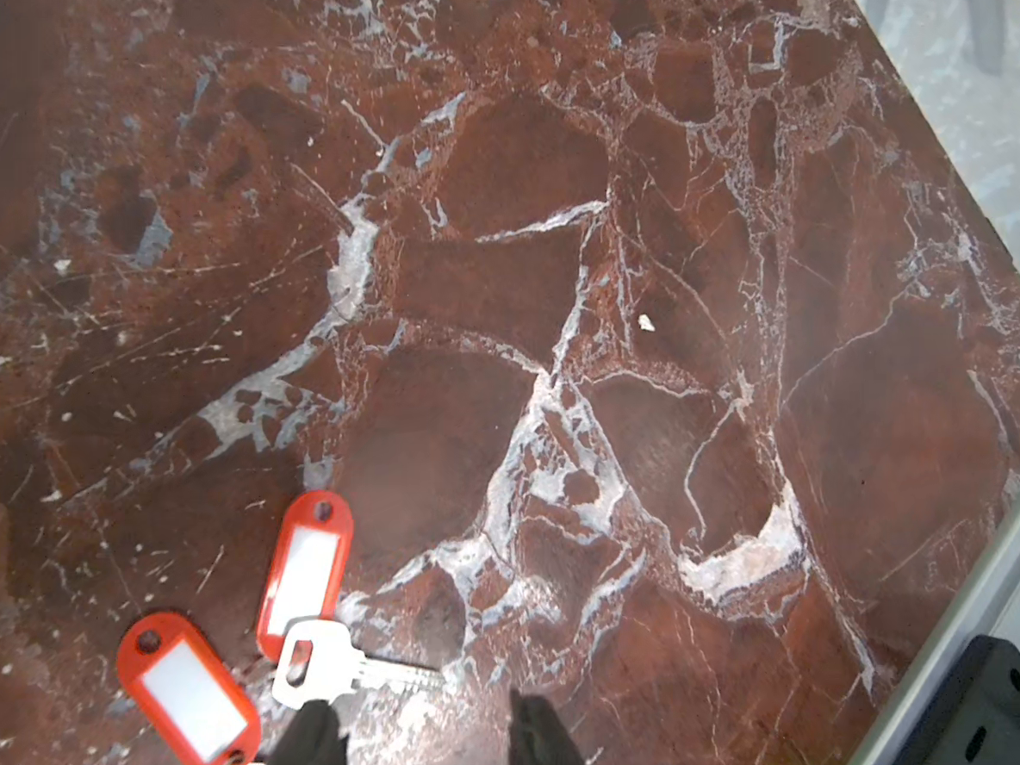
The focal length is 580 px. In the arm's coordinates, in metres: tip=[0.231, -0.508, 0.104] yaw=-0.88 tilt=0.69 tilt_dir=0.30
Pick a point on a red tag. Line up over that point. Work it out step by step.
Red tag: at (172, 673)
Going straight down, the gripper lands at: (338, 621)
Error right in the picture ≈ -0.046 m
Error up in the picture ≈ -0.010 m
Picture right, in the arm's axes = (cos(yaw), sin(yaw)) = (cos(-0.88), sin(-0.88)) = (0.637, -0.771)
Picture up, in the arm's axes = (-sin(yaw), cos(yaw)) = (0.771, 0.637)
Move = error right × picture right + error up × picture up = -0.046 × (0.637, -0.771) + (-0.010) × (0.771, 0.637) = (-0.037, 0.029) m
Goal = tip + move = (0.231, -0.508) + (-0.037, 0.029) = (0.194, -0.479) m
Length of the move = √((-0.037)² + 0.029²) = 0.047 m
Lined up before the move (within 0.02 m)? 0.047 ≥ 0.02, so no
